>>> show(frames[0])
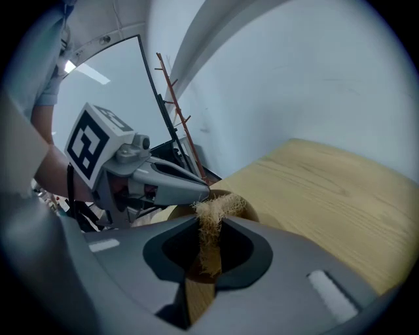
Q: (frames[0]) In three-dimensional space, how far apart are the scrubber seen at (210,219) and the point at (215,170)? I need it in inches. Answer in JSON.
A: {"value_in": 52.5}
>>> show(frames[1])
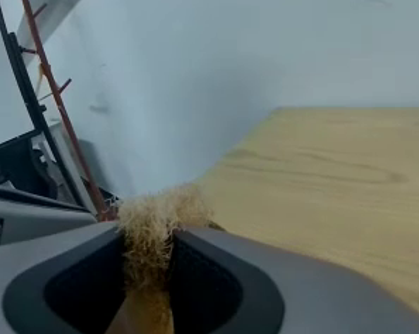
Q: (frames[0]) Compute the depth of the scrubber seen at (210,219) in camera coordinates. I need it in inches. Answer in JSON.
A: {"value_in": 3.5}
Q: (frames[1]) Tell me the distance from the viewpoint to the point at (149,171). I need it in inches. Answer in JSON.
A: {"value_in": 39.7}
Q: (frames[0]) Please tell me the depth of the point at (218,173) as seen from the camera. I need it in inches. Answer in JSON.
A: {"value_in": 54.5}
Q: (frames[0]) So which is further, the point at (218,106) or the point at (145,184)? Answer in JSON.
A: {"value": "point at (218,106)"}
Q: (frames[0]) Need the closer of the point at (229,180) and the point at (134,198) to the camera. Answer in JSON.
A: {"value": "point at (134,198)"}
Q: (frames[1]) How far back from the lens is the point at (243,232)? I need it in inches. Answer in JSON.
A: {"value_in": 9.3}
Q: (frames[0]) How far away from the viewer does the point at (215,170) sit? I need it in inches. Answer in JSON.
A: {"value_in": 55.9}
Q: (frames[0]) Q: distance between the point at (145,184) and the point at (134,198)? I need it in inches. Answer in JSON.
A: {"value_in": 1.8}
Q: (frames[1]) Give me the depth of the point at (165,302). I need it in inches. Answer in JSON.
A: {"value_in": 4.2}
